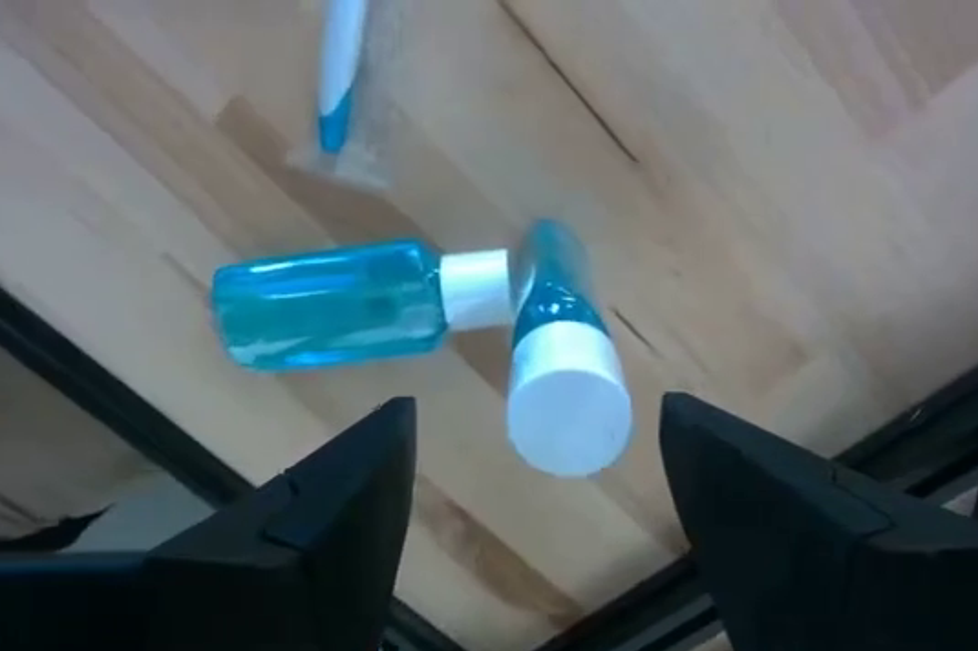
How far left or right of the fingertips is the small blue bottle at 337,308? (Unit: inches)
Left by 2.3 in
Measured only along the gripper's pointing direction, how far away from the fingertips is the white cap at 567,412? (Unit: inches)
0.2 in
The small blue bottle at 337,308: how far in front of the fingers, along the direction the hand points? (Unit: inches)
3.1 in
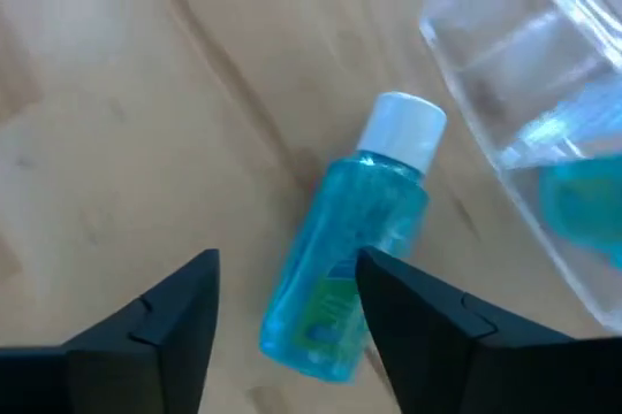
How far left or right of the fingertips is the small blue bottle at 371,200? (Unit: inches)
Right by 0.9 in
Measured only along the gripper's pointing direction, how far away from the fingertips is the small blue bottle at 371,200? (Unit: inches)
0.4 in
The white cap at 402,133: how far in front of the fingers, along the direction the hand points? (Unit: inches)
0.7 in
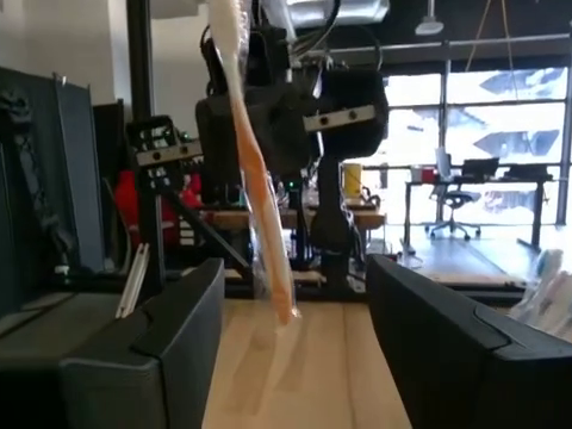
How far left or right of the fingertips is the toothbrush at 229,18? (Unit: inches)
Left by 1.1 in
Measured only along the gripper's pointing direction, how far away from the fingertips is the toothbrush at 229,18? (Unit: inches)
4.0 in
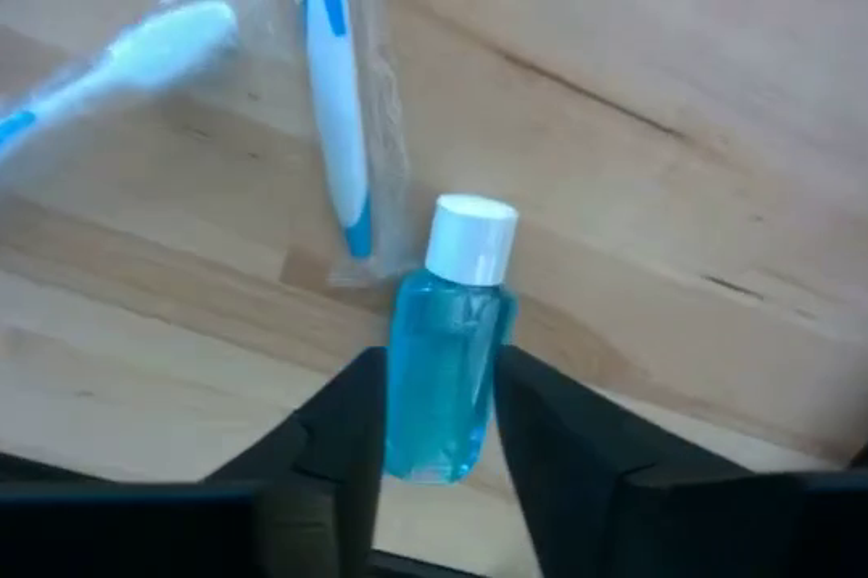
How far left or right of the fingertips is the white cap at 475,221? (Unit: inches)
Right by 0.3 in
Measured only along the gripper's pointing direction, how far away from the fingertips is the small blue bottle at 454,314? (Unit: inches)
1.3 in
